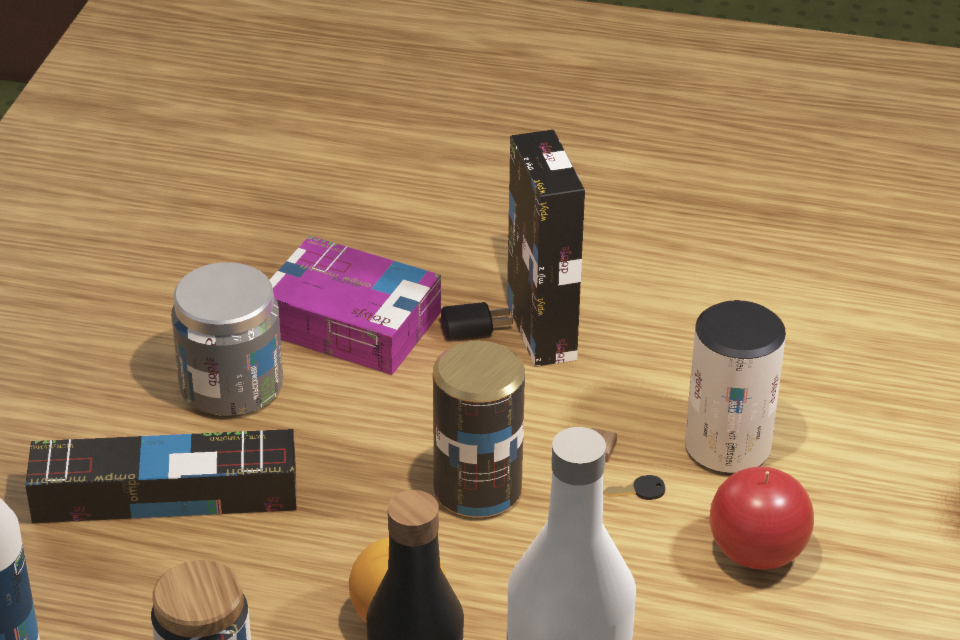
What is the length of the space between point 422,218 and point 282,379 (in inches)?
9.90

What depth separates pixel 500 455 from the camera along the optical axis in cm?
152.0

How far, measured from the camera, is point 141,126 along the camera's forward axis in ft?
6.413

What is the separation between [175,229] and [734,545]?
0.609 m

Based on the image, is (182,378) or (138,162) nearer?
(182,378)

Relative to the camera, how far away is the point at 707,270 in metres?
1.792

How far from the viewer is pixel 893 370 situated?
1692 millimetres

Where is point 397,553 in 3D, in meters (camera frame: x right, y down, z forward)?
(-0.049, 0.138, 1.245)

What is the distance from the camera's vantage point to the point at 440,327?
1730 millimetres

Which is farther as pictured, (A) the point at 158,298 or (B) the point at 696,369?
(A) the point at 158,298

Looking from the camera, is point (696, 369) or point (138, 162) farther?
point (138, 162)

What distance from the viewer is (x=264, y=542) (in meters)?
1.538

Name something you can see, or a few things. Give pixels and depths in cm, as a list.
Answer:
- charger [471,320]: 170.8 cm
- key [640,488]: 158.0 cm

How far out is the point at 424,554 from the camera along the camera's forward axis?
4.080 feet

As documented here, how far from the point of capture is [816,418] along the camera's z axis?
1.647 meters

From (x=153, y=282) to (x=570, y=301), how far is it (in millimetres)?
365

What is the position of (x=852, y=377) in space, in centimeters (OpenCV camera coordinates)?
(29.8, 4.6, 168.5)

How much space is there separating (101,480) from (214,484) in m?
0.081
